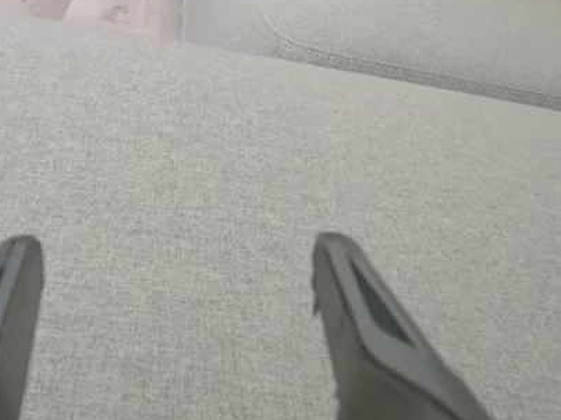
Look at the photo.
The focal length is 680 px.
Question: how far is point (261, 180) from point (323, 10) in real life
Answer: 45.1 cm or so.

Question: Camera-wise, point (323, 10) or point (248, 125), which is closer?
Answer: Point (248, 125).

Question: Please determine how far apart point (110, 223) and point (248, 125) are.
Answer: Just about 12.0 cm.

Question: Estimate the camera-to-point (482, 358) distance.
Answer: 26.2 cm from the camera.

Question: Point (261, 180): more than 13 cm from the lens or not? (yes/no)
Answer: yes

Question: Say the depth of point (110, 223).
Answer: That's 26.6 cm.

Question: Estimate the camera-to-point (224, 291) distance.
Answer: 25.2 cm from the camera.

